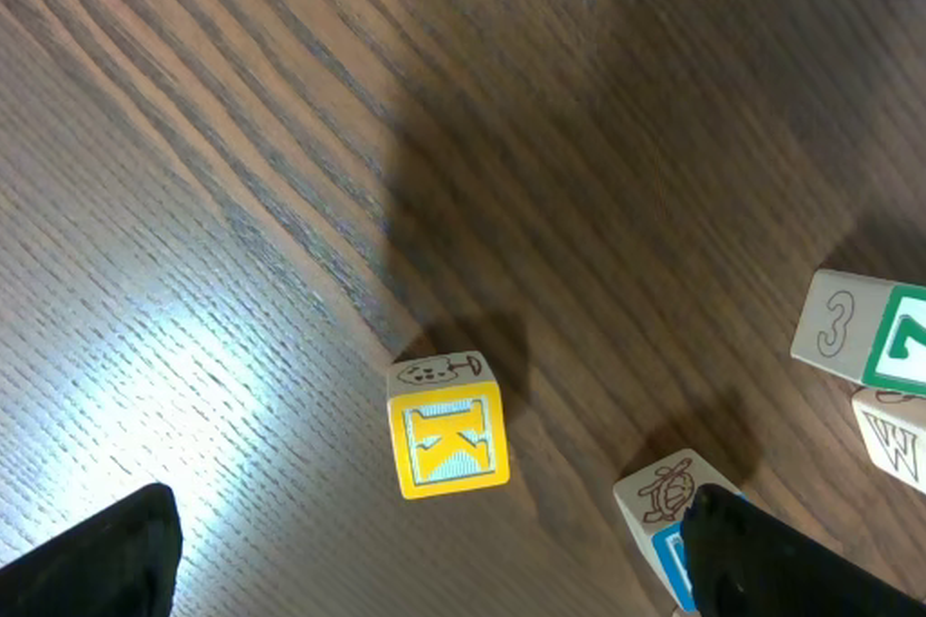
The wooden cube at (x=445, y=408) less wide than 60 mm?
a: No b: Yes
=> b: Yes
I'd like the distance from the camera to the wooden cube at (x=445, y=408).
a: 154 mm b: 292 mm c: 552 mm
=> a: 154 mm
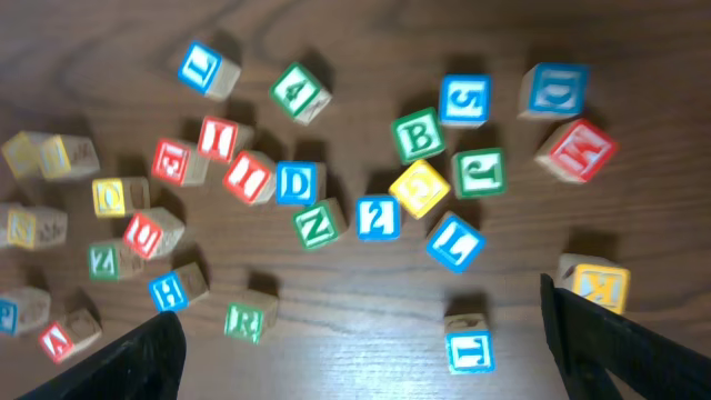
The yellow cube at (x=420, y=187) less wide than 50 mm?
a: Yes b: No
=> a: Yes
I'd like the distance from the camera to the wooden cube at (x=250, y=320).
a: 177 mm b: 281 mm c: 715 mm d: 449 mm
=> b: 281 mm
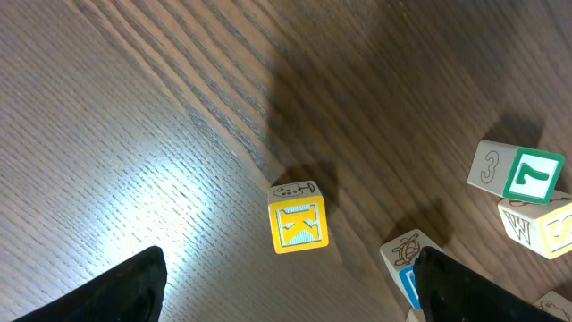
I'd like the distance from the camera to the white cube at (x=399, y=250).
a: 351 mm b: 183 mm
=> b: 183 mm
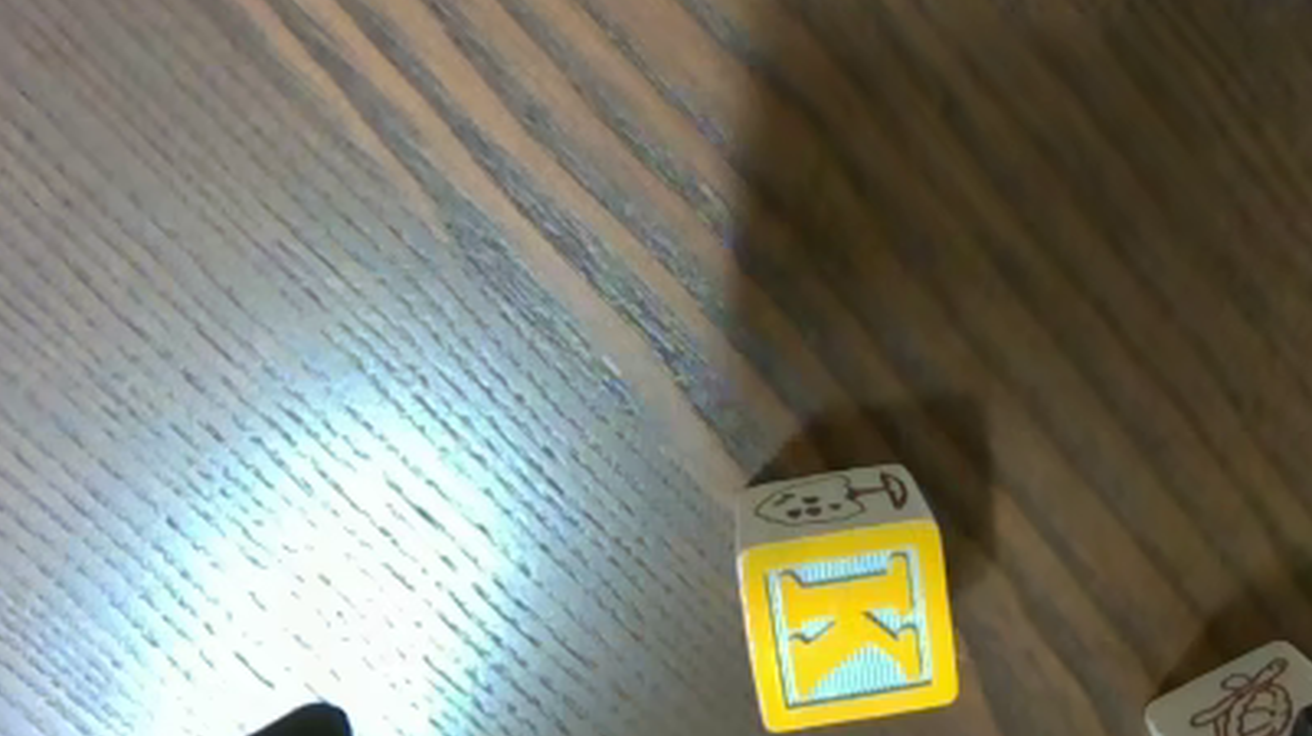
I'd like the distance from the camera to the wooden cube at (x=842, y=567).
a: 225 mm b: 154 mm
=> b: 154 mm
